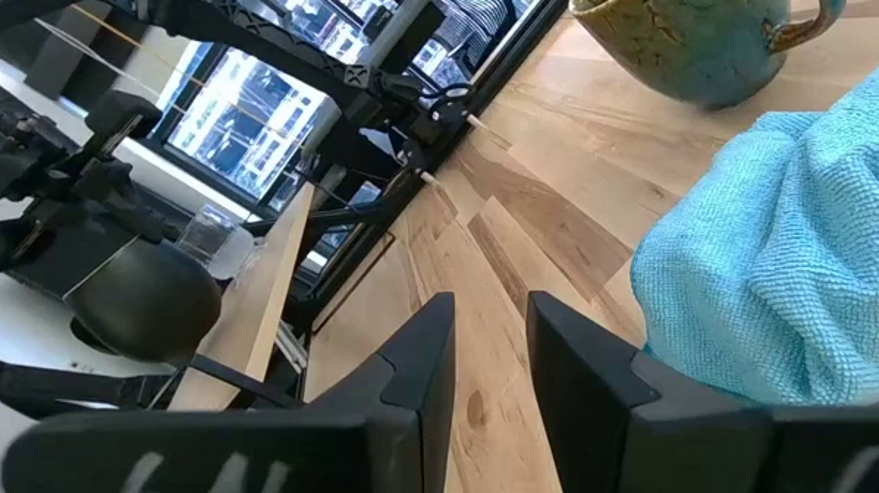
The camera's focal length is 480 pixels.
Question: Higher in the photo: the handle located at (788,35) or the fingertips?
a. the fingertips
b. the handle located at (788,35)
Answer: b.

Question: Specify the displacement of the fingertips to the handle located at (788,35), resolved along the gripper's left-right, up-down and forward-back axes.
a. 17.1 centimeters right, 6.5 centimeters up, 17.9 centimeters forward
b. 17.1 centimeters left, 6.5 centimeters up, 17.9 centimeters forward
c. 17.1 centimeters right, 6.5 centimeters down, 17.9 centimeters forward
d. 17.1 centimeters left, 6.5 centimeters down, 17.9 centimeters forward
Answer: a.

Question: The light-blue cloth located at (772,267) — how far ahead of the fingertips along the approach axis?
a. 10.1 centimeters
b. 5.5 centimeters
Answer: b.

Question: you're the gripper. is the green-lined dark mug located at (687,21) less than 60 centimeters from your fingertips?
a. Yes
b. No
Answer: a.

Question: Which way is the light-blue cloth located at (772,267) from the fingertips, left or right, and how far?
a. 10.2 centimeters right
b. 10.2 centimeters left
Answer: a.

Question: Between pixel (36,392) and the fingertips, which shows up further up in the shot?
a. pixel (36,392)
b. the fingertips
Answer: b.

